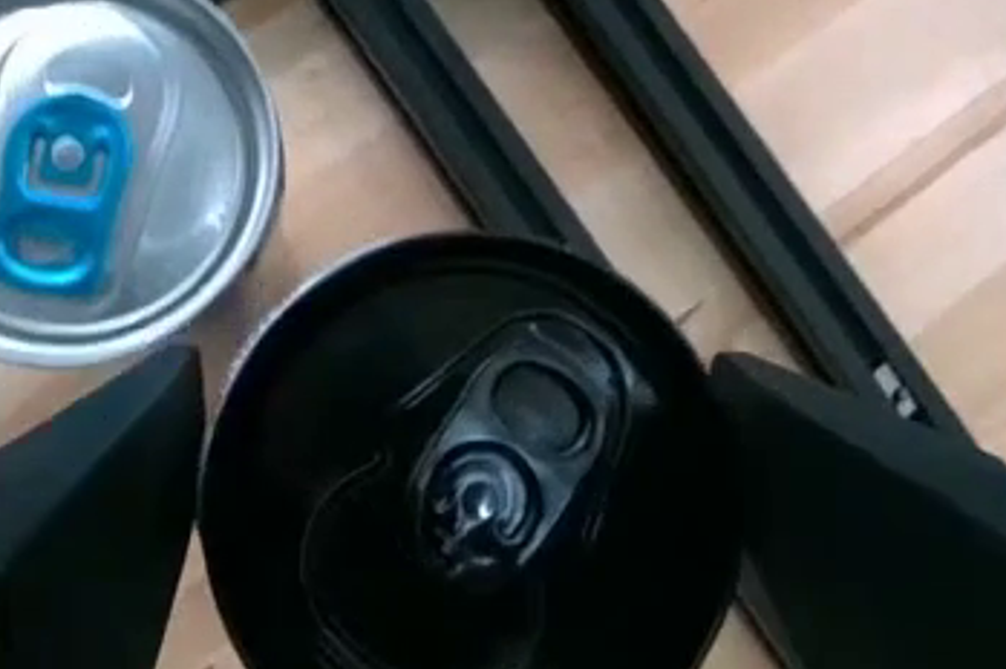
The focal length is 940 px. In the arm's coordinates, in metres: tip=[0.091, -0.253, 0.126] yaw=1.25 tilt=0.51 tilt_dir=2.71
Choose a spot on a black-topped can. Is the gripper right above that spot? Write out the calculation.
Black-topped can: at (468, 462)
Going straight down, the gripper lands at: (482, 383)
Offset right in the picture ~ -0.004 m
Offset up in the picture ~ -0.008 m
Picture right, in the arm's axes = (cos(yaw), sin(yaw)) = (cos(1.25), sin(1.25)) = (0.315, 0.949)
Picture up, in the arm's axes = (-sin(yaw), cos(yaw)) = (-0.949, 0.315)
Move = offset right * picture right + offset up * picture up = -0.004 * (0.315, 0.949) + (-0.008) * (-0.949, 0.315) = (0.006, -0.006) m
Goal = tip + move = (0.091, -0.253) + (0.006, -0.006) = (0.097, -0.259) m
Length of the move = sqrt(0.006**2 + (-0.006)**2) = 0.008 m
Lined up (within 0.02 m)? 0.008 < 0.02, so yes
